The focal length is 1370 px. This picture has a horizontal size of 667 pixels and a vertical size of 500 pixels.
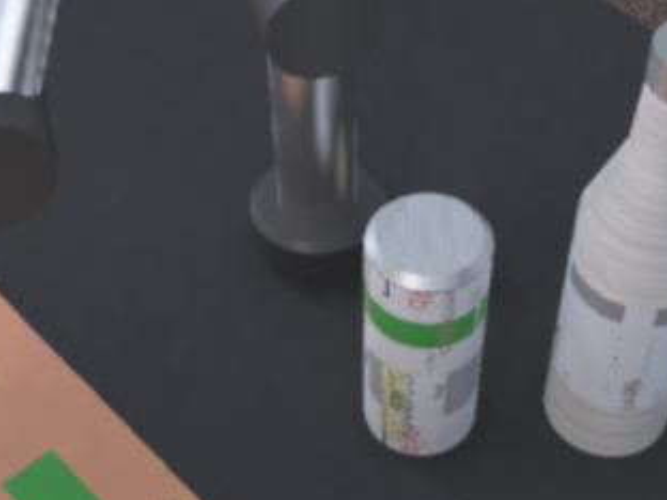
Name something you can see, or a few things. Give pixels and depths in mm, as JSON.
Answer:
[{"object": "bottle", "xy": [644, 253], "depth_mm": 536}, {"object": "can", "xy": [424, 321], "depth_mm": 561}]

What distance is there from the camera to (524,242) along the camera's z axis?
73.1cm

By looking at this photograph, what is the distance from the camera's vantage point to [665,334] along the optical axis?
57.2 cm

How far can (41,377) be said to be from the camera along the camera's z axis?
679 mm

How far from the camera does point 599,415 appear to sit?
2.039ft
